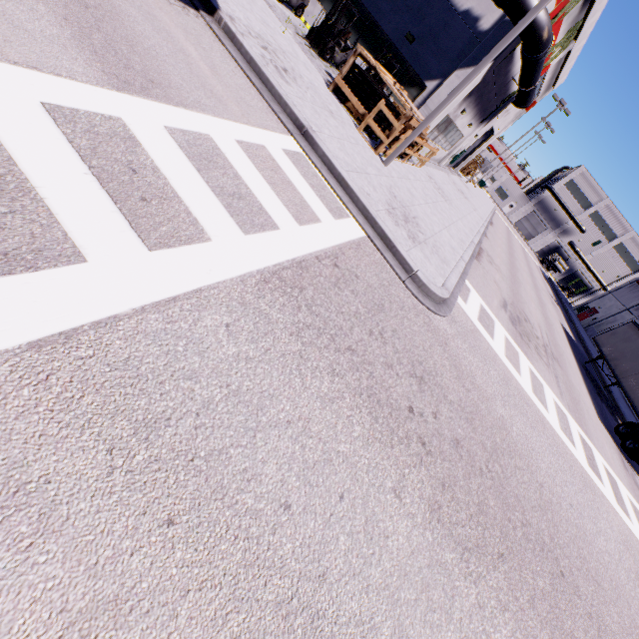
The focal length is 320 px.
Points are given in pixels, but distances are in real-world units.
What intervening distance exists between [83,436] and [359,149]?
10.5 meters

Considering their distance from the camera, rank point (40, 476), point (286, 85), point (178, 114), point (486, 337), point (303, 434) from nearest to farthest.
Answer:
point (40, 476) < point (303, 434) < point (178, 114) < point (286, 85) < point (486, 337)

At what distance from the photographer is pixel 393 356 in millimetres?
5281

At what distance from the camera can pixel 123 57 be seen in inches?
179

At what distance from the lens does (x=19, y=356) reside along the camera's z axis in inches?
80.9

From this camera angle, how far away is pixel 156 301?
9.54ft

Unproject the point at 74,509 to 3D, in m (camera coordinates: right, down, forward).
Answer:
(-1.43, 1.11, 1.86)

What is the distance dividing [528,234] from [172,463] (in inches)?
3385

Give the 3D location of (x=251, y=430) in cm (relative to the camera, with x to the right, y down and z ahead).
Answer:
(-62, 100, 287)

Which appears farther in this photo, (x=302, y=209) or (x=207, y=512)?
(x=302, y=209)

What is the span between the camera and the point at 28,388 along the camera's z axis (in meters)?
2.00

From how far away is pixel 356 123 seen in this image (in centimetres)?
1188

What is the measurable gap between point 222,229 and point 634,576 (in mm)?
11778

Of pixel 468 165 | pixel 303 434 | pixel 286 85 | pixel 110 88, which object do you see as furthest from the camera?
pixel 468 165

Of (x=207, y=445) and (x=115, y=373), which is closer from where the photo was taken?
(x=115, y=373)

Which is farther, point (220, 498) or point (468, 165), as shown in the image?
point (468, 165)

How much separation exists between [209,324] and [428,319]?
17.7 ft

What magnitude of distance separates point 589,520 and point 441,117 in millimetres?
17238

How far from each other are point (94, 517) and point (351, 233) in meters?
6.12

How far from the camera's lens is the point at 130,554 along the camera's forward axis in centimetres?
192

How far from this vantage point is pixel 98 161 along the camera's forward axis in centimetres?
329

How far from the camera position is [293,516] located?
2721 mm

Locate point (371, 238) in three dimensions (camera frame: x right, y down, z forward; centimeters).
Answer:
(120, -186, 730)
